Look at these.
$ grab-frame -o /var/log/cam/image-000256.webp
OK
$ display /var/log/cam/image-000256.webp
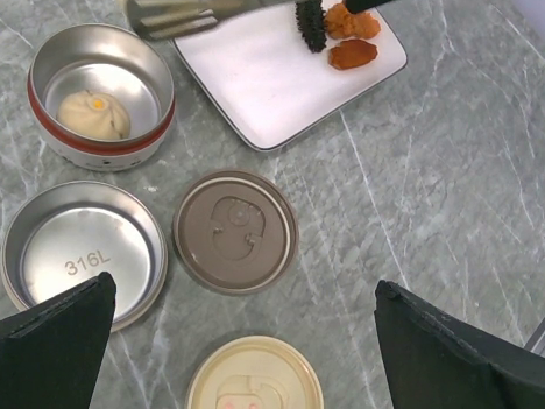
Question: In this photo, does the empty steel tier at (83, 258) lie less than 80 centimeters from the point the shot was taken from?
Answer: Yes.

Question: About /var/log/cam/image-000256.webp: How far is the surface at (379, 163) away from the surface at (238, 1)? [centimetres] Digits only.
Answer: 28

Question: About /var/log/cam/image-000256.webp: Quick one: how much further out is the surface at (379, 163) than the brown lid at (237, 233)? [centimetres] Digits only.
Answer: 9

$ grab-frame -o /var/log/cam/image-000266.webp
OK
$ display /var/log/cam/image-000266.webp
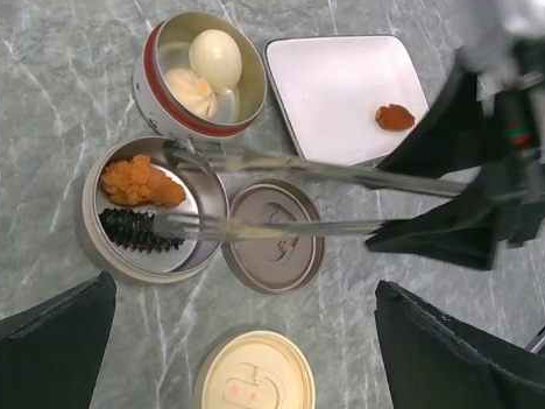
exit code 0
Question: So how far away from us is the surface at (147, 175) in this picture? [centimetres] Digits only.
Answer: 36

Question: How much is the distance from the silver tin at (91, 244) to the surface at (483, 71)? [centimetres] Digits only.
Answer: 27

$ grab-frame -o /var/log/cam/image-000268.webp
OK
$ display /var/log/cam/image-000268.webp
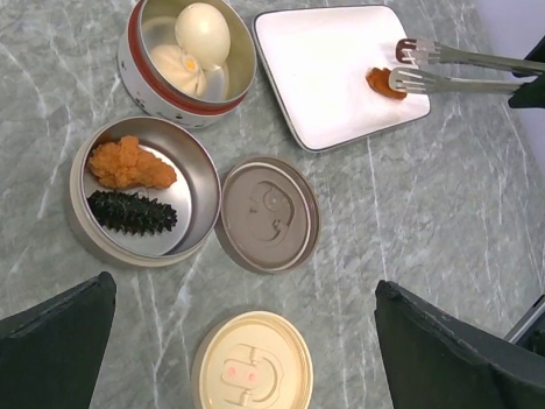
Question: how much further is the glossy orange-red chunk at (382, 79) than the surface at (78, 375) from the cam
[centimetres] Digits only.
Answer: 46

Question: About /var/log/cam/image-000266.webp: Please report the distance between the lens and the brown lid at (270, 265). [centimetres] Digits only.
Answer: 44

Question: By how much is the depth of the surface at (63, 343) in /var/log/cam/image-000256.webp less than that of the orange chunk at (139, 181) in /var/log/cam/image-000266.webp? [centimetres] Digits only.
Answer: 24

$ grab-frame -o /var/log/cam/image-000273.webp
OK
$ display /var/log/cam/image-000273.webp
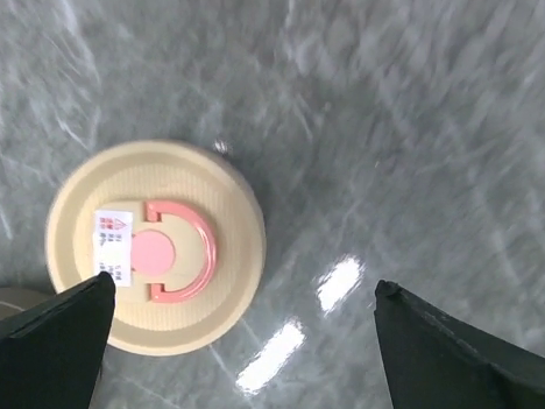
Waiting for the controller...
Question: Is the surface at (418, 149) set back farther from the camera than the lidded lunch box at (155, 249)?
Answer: Yes.

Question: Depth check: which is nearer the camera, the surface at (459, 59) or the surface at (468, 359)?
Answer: surface at (468, 359)

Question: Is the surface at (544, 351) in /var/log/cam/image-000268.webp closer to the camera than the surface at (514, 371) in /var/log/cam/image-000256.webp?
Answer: No.

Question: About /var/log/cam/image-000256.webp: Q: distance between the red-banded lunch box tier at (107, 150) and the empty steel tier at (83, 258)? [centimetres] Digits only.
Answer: 9

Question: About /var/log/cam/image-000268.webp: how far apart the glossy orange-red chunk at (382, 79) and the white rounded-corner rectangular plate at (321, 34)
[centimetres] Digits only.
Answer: 9

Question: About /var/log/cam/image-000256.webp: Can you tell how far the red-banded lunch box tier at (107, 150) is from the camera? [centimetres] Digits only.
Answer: 36

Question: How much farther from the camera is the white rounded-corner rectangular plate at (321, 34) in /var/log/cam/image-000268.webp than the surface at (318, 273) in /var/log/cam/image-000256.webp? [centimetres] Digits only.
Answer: 11

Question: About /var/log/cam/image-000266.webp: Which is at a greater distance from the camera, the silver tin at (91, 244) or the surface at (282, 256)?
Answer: surface at (282, 256)

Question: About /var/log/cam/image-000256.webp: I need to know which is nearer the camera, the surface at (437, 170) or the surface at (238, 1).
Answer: surface at (238, 1)

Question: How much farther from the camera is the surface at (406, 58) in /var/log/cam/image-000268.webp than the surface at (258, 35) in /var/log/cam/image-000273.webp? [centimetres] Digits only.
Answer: 29

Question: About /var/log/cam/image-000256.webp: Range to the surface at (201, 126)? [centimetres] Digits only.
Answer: 45

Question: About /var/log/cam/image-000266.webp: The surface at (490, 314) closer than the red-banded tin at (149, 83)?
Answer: No.

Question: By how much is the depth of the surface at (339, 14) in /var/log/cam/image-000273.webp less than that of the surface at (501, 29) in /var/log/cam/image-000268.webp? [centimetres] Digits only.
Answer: 56

